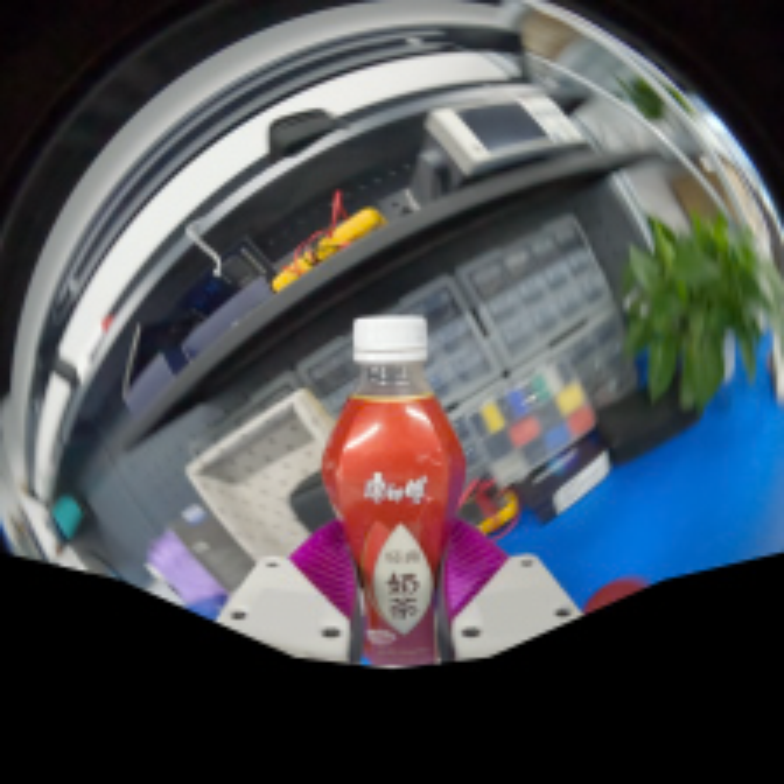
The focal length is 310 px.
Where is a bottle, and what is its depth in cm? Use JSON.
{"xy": [393, 470], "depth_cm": 9.2}
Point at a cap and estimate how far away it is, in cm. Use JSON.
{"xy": [383, 337], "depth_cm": 9.8}
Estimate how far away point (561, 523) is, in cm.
37.1
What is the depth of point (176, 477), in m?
0.691
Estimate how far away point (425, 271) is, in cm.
59.4
